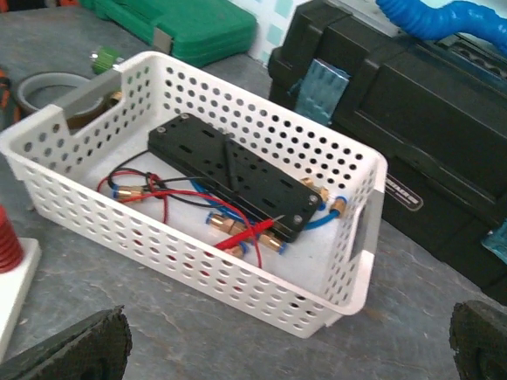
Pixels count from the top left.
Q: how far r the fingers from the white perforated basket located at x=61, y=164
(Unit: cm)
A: 29.9
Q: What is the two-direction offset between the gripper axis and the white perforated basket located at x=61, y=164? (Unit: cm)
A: left: 19.7, down: 3.4
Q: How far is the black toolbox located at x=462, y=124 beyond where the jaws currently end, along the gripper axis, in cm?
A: 25.2
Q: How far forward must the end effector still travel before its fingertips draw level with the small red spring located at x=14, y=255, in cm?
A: 13.9
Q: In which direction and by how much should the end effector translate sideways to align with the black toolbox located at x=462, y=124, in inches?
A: right: 6.8
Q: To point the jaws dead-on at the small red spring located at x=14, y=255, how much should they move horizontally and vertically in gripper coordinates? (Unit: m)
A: left: 0.195, down: 0.075
